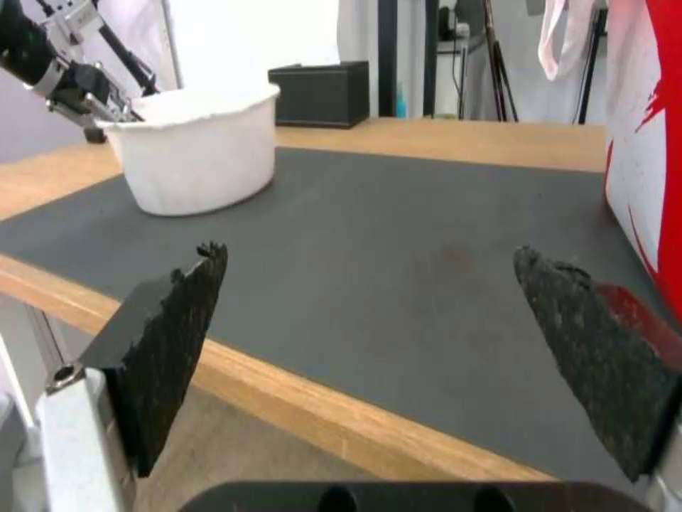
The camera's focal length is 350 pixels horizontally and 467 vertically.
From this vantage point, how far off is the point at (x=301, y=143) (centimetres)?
68.0 centimetres

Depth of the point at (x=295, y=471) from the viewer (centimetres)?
106.7 centimetres

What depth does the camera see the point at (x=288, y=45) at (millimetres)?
889 millimetres

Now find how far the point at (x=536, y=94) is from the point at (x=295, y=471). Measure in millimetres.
2682 millimetres

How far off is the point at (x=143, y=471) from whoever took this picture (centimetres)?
8.0 centimetres

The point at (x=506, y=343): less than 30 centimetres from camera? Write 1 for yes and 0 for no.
1

